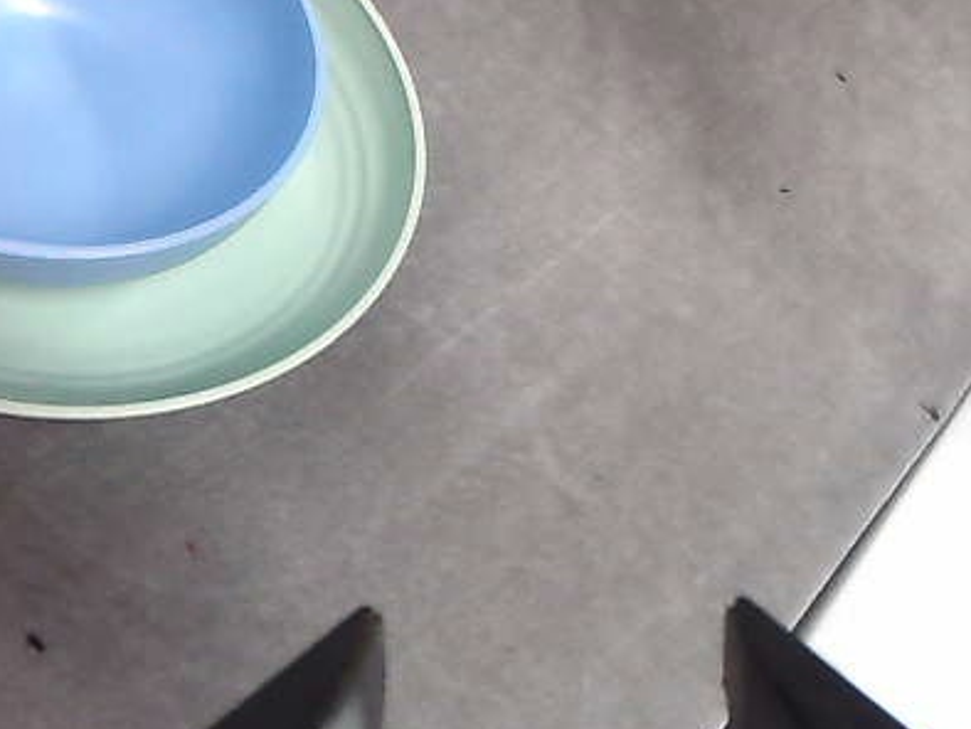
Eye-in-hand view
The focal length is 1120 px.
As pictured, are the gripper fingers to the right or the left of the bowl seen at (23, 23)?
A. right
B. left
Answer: A.
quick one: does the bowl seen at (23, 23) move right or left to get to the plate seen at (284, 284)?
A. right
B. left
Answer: A.
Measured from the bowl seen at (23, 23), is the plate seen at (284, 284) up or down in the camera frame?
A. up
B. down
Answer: B.
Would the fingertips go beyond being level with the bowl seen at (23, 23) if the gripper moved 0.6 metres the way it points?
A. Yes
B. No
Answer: A.
